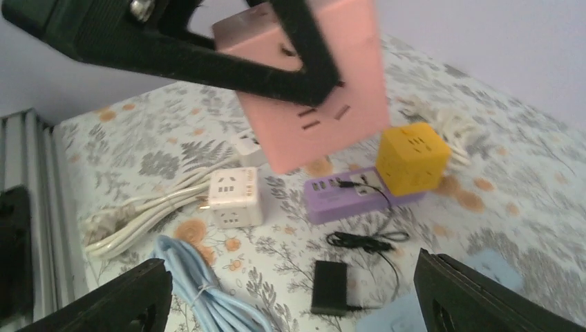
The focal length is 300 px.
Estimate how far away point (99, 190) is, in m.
0.42
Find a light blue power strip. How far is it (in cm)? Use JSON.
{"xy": [399, 316], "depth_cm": 27.2}
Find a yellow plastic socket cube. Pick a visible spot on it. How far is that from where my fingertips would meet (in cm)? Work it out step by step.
Where the fingertips would meet: at (300, 274), depth ~ 9.5 cm
Yellow plastic socket cube: at (414, 150), depth ~ 32.3 cm
Ahead = object depth - fingertip depth = 32.3 - 9.5 = 22.8 cm
Right of the fingertips ~ 12.9 cm
Down from the fingertips ~ -5.4 cm
Straight-line distance = sqrt(ahead**2 + right**2 + down**2) = sqrt(22.8**2 + 12.9**2 + (-5.4)**2) = 26.7 cm
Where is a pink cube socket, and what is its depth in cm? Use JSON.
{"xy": [302, 133], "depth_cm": 12.8}
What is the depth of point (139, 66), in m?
0.08
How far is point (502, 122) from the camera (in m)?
0.49
